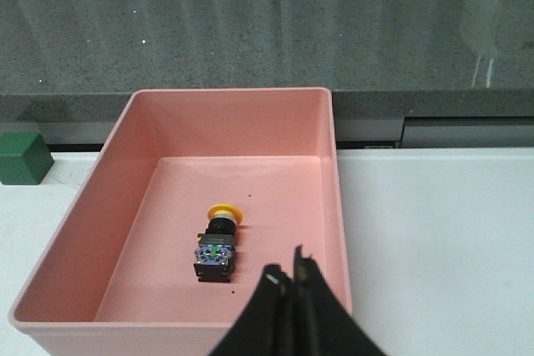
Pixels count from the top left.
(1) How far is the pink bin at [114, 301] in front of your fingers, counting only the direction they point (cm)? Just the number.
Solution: 25.9
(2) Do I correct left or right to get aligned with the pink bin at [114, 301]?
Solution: left
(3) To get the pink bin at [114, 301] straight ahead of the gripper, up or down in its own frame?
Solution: down
